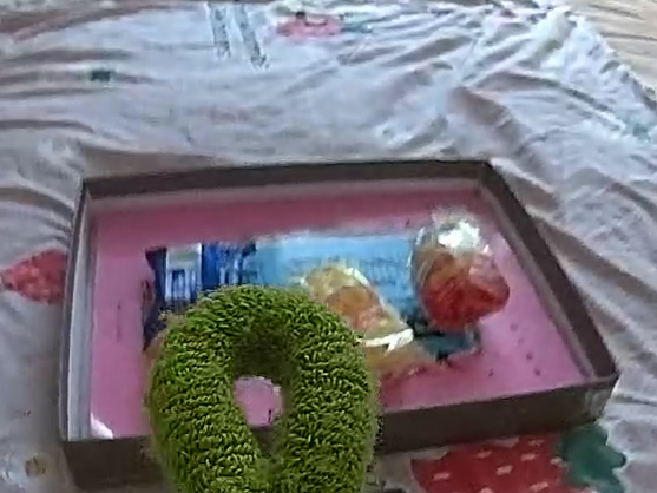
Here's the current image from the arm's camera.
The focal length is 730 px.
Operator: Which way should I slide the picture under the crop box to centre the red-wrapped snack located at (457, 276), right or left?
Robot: left
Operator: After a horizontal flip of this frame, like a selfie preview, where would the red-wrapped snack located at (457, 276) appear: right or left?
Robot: left
